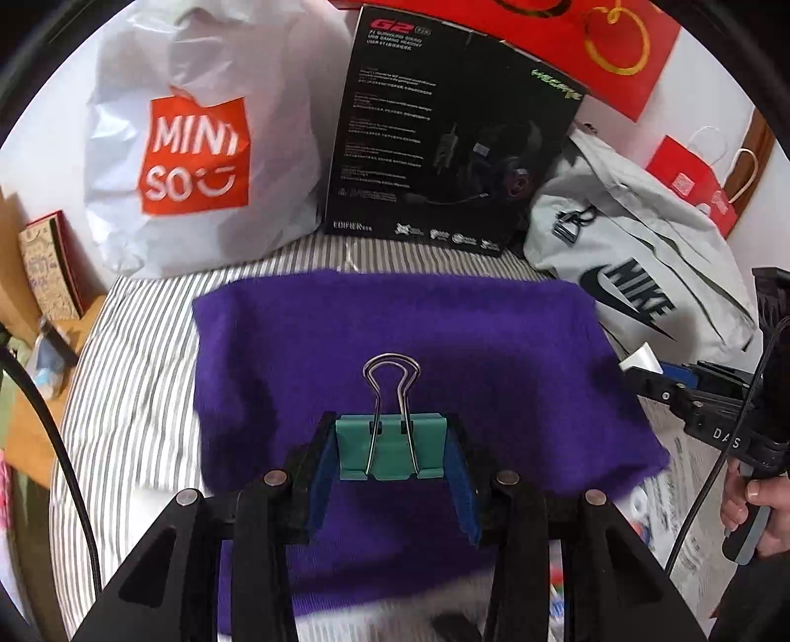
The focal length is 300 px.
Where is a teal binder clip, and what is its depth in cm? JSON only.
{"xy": [390, 447], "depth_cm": 10.9}
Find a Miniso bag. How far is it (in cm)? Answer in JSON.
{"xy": [204, 168], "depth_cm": 13.8}
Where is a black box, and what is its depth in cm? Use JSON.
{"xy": [454, 126], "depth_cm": 20.6}
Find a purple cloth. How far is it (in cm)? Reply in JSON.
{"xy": [519, 357], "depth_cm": 24.9}
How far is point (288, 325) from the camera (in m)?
0.207
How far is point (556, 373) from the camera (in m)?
0.249
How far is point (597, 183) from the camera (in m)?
0.222
